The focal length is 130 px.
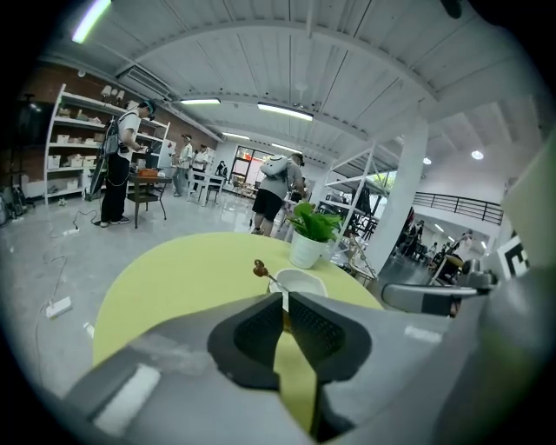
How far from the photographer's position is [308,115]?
1940 millimetres

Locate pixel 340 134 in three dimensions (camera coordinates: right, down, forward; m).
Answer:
(1.411, -2.175, 2.616)

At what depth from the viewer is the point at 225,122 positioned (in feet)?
11.455

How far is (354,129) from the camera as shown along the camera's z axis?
2.163 meters

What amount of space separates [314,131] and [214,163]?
133.14 inches

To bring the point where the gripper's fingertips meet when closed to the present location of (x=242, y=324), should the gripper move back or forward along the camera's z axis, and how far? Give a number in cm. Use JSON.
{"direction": "back", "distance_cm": 4.1}

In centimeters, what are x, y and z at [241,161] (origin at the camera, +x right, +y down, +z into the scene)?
(-132.5, -211.7, 399.3)

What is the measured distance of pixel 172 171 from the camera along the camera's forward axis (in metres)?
3.194

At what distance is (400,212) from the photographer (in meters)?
1.243

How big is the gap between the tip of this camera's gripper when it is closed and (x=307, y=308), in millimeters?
35

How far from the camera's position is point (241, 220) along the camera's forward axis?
104.55 inches

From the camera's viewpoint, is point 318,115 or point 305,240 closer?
point 305,240

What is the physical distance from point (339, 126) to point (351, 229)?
2.172 metres

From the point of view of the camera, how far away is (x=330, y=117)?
2150 millimetres

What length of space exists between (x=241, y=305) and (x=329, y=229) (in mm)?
292

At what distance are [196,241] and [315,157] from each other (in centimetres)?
445.0

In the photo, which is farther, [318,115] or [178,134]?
[178,134]

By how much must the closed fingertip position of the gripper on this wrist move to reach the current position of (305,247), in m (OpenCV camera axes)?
(0.054, 0.003, 0.216)

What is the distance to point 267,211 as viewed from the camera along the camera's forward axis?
1880 mm

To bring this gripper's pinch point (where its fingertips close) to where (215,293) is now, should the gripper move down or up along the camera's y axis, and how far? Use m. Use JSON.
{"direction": "down", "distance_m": 0.077}

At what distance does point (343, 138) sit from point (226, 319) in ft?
12.530

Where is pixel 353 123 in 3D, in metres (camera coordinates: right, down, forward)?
(1.458, -2.052, 2.066)

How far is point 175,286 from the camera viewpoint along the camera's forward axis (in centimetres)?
19.4

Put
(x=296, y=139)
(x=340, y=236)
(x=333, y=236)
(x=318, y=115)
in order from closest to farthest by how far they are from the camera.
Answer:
(x=333, y=236), (x=340, y=236), (x=318, y=115), (x=296, y=139)

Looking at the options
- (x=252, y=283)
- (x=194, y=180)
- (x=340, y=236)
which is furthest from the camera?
(x=194, y=180)

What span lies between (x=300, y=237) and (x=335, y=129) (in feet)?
10.971

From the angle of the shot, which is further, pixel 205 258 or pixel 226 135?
pixel 226 135
